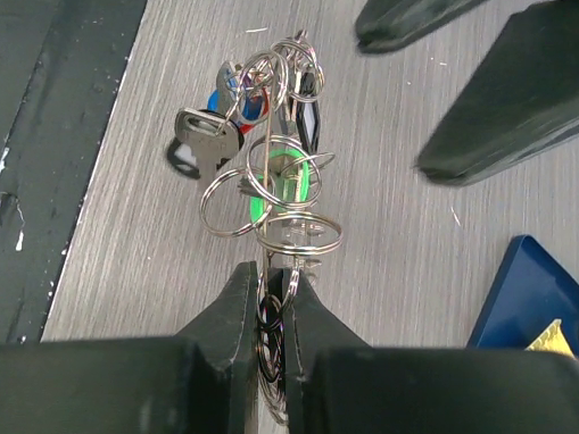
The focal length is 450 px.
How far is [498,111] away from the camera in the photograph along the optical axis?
0.116 meters

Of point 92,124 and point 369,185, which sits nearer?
point 92,124

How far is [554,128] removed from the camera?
0.106 metres

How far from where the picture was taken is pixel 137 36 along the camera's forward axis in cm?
37.5

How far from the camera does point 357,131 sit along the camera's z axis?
46.3 centimetres

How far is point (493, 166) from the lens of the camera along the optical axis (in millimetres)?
110

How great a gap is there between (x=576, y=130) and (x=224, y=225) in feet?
0.993

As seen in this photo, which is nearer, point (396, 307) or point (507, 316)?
point (396, 307)

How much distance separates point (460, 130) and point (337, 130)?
1.112 ft

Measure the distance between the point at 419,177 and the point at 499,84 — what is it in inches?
14.88

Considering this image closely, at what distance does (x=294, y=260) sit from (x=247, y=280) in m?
0.014

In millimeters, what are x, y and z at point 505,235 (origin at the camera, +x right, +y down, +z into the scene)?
(260, 23, 538)

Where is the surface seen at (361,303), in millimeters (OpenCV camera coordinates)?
(69, 84, 430)

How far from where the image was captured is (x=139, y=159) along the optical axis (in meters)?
0.359

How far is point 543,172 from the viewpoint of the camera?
23.32 inches

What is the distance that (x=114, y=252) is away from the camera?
0.338m

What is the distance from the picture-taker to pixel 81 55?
351 mm

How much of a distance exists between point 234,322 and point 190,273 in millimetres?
279

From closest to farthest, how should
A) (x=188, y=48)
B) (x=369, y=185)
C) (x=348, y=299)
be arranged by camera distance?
(x=188, y=48) < (x=348, y=299) < (x=369, y=185)

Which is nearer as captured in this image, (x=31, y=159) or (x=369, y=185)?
(x=31, y=159)

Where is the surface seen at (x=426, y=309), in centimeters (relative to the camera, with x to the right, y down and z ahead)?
(14.2, 9.7, 46.4)

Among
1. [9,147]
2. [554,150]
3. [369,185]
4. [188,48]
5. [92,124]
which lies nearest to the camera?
[9,147]

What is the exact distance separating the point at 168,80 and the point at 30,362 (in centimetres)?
38.1
